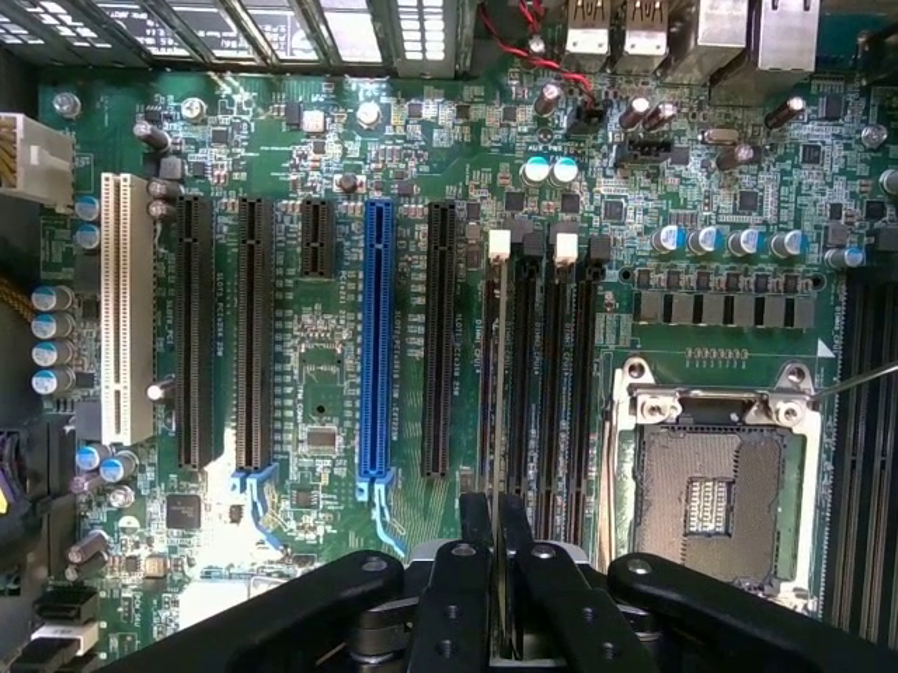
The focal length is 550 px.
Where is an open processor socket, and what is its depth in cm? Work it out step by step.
Location: (716, 491)
Endpoints: (599, 477), (817, 487)
Apparent size = √((817 - 599)² + (487 - 477)²) = 218 px
Real size ≈ 7.7 cm
Distance from the camera = focal length × real size / apparent size = 550 × 7.7 / 218 = 19.4 cm
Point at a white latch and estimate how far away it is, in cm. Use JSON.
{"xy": [500, 246], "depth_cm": 16.9}
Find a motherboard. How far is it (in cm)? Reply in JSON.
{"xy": [322, 365], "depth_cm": 18.9}
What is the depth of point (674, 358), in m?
0.19
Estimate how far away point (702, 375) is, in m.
0.19
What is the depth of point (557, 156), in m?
0.18
